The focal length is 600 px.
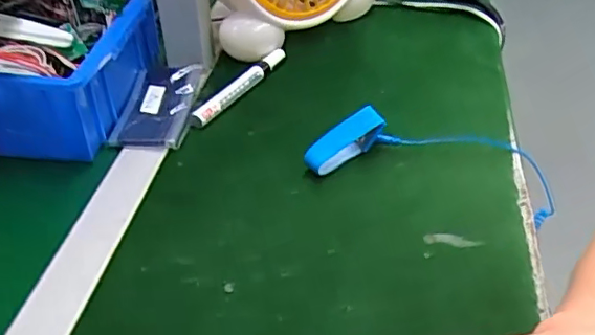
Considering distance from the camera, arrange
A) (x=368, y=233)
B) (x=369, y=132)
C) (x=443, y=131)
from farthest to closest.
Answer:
(x=443, y=131), (x=369, y=132), (x=368, y=233)

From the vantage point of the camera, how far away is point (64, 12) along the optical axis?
0.569 meters

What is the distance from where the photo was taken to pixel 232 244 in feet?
1.416

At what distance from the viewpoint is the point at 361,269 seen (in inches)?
16.32

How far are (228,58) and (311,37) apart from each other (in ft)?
0.340

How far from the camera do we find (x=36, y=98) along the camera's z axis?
47.0 cm

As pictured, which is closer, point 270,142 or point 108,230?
point 108,230

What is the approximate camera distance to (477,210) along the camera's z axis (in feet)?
1.530

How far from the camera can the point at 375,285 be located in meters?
0.401

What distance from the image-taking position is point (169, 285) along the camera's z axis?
41.0 centimetres

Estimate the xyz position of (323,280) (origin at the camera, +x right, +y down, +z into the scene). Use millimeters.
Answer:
(17, 77, 411)

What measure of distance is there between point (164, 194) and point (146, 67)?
0.174 metres

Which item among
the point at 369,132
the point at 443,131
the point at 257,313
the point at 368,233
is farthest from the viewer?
the point at 443,131

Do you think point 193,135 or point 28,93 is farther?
point 193,135

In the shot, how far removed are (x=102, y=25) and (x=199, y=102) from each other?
10.8 cm

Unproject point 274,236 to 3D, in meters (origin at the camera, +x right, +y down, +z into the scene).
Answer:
(-0.017, 0.050, 0.443)

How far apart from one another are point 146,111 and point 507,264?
0.337 m

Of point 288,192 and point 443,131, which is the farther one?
point 443,131

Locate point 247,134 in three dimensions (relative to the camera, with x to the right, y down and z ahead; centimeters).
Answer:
(-4.5, -3.0, 54.1)

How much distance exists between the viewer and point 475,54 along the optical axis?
0.685 m

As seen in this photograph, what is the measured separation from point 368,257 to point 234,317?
103 mm

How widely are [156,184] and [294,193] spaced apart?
11.0 centimetres

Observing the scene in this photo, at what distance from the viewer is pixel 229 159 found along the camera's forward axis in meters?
0.514
